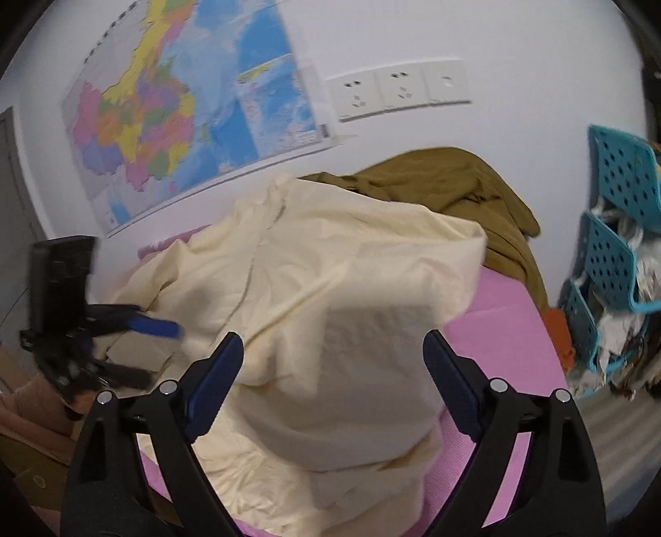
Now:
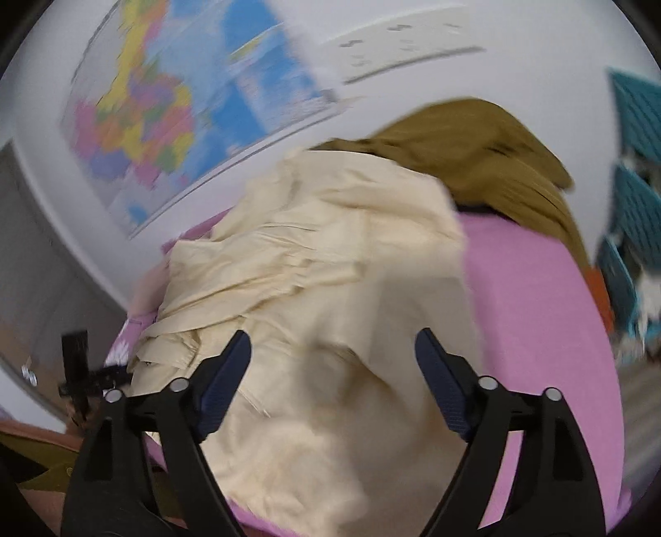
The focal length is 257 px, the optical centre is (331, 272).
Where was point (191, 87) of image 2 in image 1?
[197, 98]
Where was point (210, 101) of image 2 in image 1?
[212, 116]
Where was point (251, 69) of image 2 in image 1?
[258, 92]
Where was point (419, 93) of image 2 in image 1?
[407, 138]
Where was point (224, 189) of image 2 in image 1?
[210, 204]
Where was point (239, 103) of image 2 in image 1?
[240, 123]
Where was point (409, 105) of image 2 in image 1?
[396, 149]
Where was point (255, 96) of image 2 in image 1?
[256, 119]
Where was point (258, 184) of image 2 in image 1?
[244, 204]
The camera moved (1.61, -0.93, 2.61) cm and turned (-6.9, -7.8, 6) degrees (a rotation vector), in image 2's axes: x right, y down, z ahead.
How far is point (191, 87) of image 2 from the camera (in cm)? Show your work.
Same point in image 1: (197, 98)
Lens distortion: too large to triangulate
Estimated depth: about 36.5 cm
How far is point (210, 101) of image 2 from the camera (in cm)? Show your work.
Same point in image 1: (212, 116)
Lens distortion: too large to triangulate
Estimated depth: about 39.2 cm
